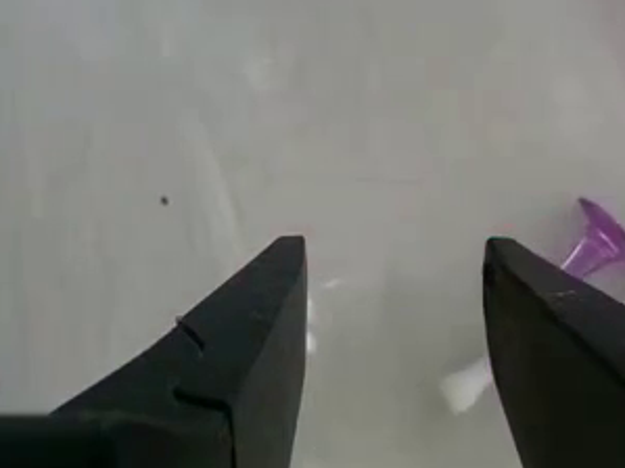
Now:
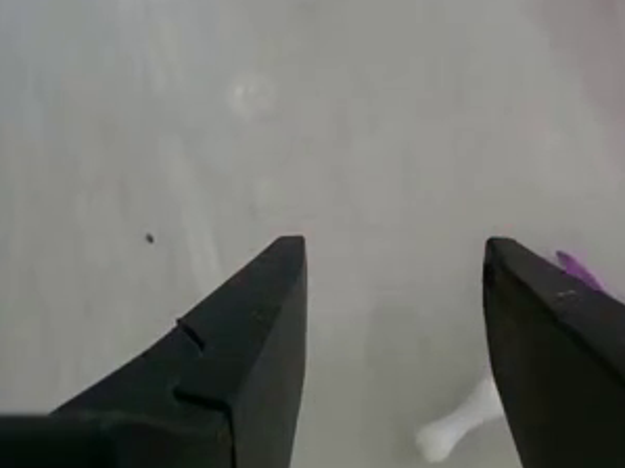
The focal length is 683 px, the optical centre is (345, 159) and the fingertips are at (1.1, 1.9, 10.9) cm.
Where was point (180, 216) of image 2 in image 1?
[196, 180]
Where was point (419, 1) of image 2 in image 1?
out of view
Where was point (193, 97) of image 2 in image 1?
[206, 68]
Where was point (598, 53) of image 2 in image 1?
[618, 5]
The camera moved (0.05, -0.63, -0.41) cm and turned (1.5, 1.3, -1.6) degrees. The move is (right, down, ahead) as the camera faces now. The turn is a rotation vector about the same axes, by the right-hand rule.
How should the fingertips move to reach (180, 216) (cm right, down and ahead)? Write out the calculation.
Same point in image 1: (196, 180)
Lens distortion: small
With the camera's turn undone = (196, 180) rotated by (-1.5, -1.3, 1.6) degrees = (179, 194)
Shift in y = 194 - 216 = -22 px
Pixels from centre = 194 - 159 = 35 px
Depth = (focal length * move down - pixels from centre * move ahead) / shift = (683 * (-0.63) - 35 * (-0.41)) / (-22) = (-430.29 - (-14.35)) / (-22) = -415.94 / (-22) = 18.9 cm
Right of the camera = (x - centre x) * depth / focal length = (180 - 345) * 18.9 / 683 = -4.6 cm
Down from the camera = (y - centre y) * depth / focal length = (216 - 159) * 18.9 / 683 = 1.6 cm
Offset = (right, down, depth) - fingertips = (-4.6, 1.6, 18.9) - (1.1, 1.9, 10.9) = (-5.7, -0.3, 8.0) cm
Between the fingers? no
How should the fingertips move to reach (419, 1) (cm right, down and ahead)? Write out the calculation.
Same point in image 1: out of view, so can't triangulate
Depth by eye ~ 21.0 cm
Right of the camera = (x - centre x) * depth / focal length = (419 - 345) * 21.0 / 683 = 2.3 cm
Down from the camera = (y - centre y) * depth / focal length = (1 - 159) * 21.0 / 683 = -4.9 cm
Offset = (right, down, depth) - fingertips = (2.3, -4.9, 21.0) - (1.1, 1.9, 10.9) = (1.2, -6.8, 10.1) cm
Between the fingers? no
